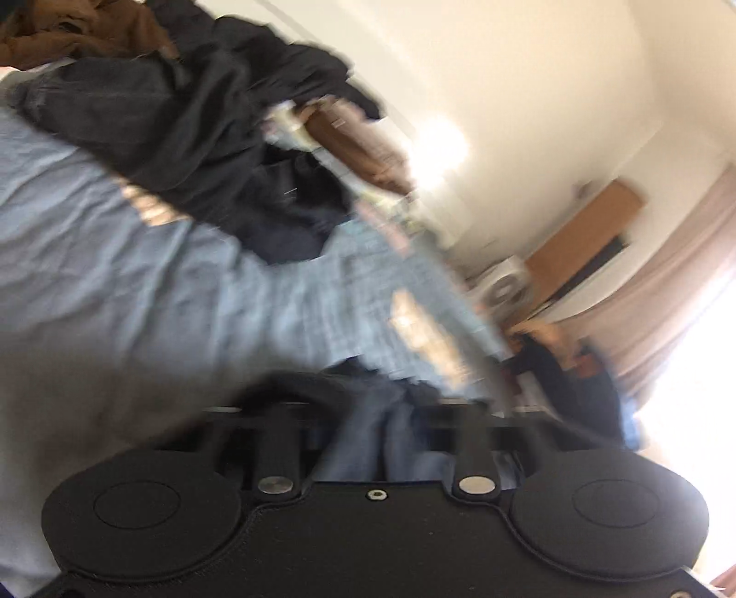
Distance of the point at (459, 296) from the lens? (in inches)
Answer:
51.4 inches.
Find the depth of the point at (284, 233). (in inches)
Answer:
I'd estimate 16.1 inches.
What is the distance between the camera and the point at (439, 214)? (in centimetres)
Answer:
About 174.8 centimetres from the camera.
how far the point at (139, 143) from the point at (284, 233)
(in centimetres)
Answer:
Best guess: 21.0 centimetres.
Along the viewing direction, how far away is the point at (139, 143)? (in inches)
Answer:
9.7 inches, roughly.
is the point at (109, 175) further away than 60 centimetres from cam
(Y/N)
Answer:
N
